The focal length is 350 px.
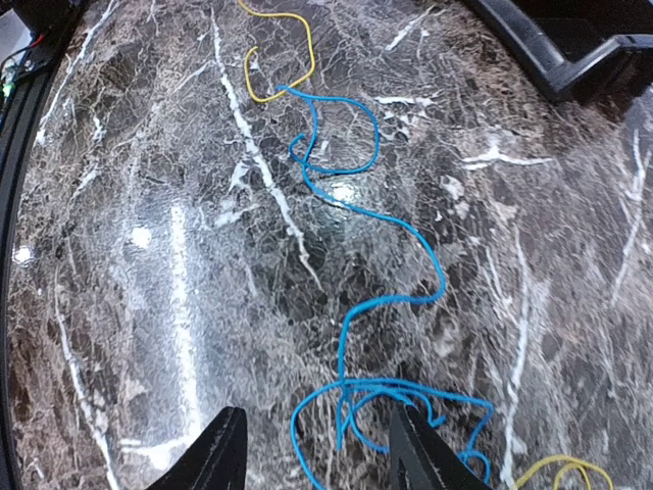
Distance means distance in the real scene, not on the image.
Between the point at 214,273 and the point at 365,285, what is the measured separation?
84 mm

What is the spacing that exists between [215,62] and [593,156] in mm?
299

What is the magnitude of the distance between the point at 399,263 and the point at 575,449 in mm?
161

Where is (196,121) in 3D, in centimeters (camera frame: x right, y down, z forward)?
(-8.4, -8.7, 22.5)

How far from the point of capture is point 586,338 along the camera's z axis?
0.163 m

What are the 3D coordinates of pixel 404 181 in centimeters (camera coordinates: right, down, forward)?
(5.2, -3.8, 20.0)

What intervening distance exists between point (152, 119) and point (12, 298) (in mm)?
177

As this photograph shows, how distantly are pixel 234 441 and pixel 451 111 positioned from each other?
0.738ft

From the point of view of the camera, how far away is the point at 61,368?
179 millimetres

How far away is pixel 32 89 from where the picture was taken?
0.267 meters

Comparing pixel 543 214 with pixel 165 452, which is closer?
pixel 165 452

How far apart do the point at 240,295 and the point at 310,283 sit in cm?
3.9

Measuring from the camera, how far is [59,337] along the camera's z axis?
0.607 ft

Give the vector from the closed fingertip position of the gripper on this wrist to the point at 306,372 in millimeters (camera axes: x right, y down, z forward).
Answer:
(-6, 13, 78)

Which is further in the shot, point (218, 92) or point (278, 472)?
point (218, 92)

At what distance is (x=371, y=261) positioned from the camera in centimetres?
18.7

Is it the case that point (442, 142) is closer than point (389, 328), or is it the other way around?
point (389, 328)

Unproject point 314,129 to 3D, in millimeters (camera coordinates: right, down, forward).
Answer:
(-1, -75, 215)

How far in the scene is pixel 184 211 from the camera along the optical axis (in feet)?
0.671

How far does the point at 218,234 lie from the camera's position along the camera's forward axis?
0.650 ft

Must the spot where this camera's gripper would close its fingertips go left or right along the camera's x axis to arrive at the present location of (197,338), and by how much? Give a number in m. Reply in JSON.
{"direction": "left", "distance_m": 0.066}

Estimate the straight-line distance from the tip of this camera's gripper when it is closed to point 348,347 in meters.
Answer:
0.082

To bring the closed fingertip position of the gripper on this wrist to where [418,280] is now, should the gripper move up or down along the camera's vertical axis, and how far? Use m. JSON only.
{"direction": "up", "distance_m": 0.034}

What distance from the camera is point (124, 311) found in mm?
188

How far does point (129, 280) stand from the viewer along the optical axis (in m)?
0.194
